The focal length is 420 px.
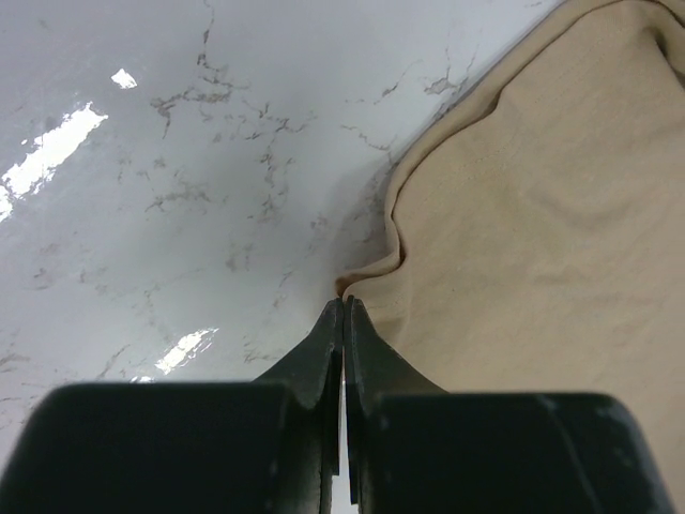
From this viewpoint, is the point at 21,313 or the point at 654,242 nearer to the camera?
the point at 21,313

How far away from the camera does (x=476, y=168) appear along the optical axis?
17.8 centimetres

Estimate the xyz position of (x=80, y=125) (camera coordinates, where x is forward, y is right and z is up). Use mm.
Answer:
(120, -78, 38)

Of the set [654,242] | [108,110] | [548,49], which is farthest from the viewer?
[654,242]

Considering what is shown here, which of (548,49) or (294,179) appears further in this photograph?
(548,49)

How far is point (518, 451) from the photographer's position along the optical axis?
0.031 m

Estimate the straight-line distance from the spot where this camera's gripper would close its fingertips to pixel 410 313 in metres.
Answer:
0.051

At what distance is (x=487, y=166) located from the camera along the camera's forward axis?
0.589 ft

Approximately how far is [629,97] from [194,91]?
0.638 ft

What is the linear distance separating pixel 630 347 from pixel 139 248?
0.948 feet

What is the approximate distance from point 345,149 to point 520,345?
0.485ft

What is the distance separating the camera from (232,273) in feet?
0.495

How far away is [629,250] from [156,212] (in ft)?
0.805

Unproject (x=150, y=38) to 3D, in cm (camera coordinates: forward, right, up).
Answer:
(12.0, -5.7, 6.4)

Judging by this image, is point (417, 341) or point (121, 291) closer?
point (121, 291)

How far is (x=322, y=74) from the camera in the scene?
14.2 cm

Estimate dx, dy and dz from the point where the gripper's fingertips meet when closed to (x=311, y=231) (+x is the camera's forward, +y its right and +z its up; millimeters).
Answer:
(9, -12, 29)

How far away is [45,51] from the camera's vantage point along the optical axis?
0.369 ft

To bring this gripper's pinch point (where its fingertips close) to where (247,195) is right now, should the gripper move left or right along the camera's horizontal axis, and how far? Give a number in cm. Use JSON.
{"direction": "left", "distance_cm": 3.3}

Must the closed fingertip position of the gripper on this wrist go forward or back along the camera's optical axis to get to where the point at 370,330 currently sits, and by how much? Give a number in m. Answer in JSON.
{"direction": "back", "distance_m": 0.034}

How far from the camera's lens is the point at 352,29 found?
0.464 feet

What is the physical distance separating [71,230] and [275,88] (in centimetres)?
7.8

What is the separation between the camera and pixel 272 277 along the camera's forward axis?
0.157 metres

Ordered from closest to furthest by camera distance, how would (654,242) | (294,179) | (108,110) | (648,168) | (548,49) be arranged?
(108,110)
(294,179)
(548,49)
(648,168)
(654,242)

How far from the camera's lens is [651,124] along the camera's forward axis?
0.207 metres

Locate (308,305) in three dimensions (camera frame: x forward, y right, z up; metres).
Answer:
(0.167, -0.016, -0.019)

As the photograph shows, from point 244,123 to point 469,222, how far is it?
105mm
